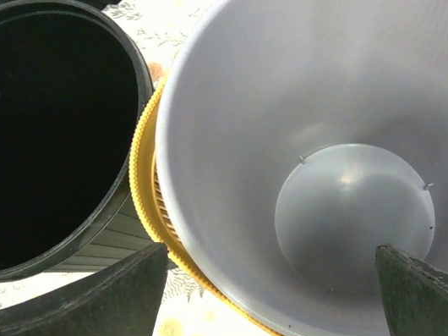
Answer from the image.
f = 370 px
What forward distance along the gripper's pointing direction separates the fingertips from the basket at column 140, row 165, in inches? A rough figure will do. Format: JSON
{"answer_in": 3}
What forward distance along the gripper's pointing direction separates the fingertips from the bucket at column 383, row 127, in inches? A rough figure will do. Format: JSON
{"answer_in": 10}
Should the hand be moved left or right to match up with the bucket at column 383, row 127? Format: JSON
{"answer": "right"}
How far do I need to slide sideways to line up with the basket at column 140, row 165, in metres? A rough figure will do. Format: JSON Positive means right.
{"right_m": -0.08}
